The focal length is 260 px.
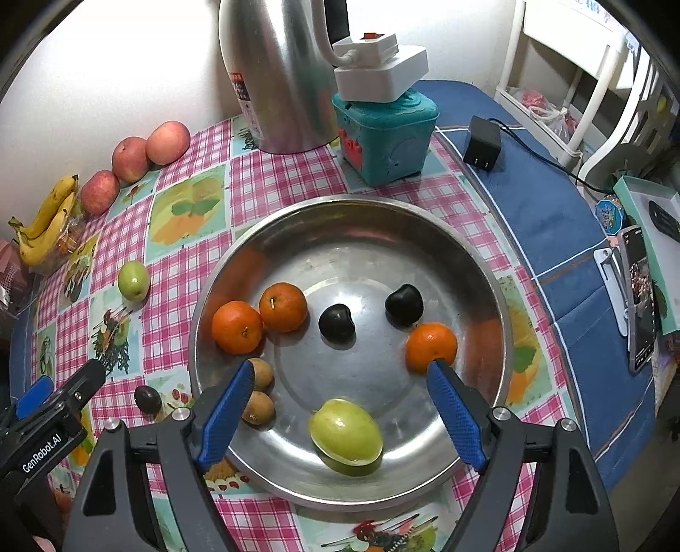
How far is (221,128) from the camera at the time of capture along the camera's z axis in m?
0.322

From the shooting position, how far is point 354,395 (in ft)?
0.594

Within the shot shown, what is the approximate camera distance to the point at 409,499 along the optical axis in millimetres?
122

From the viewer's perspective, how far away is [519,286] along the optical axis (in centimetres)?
19.7

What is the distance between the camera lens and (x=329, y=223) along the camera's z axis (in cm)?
21.3

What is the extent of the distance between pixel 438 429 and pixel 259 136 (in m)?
0.346

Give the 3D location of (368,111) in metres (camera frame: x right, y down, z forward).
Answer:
(0.024, -0.144, 0.171)

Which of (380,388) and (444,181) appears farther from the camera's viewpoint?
(444,181)

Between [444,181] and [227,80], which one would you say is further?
[227,80]

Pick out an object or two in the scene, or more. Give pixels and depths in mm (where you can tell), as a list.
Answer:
- phone (639, 297)
- steel bowl (480, 271): 172 mm
- green fruit (345, 436): 138 mm

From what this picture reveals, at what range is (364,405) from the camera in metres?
0.178

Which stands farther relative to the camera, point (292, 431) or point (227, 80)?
point (227, 80)

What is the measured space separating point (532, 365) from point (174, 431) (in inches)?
9.53

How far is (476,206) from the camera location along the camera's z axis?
23.1 cm

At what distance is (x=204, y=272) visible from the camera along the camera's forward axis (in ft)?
0.752

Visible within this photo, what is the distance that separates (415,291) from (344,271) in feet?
0.206

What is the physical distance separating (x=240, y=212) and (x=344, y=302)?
147 millimetres

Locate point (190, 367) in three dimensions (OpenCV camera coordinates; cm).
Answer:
(-11.0, 5.6, 16.4)
